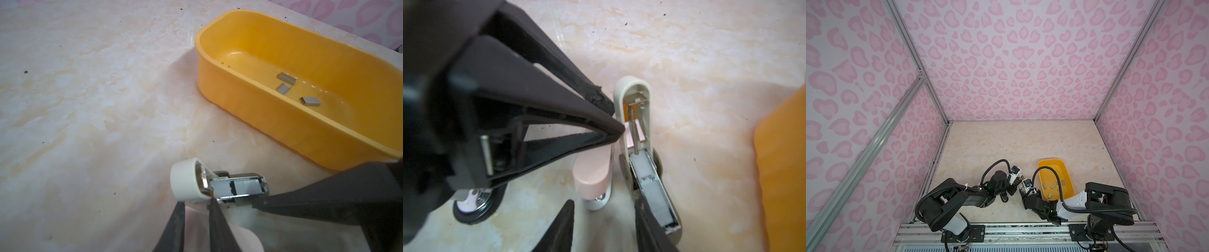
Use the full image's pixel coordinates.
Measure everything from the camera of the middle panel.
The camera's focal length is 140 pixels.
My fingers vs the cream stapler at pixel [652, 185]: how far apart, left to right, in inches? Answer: 1.4 inches right, more or less.
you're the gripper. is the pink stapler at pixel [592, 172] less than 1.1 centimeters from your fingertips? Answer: No
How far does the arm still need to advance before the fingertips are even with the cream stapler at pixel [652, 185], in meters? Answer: 0.012 meters or so.
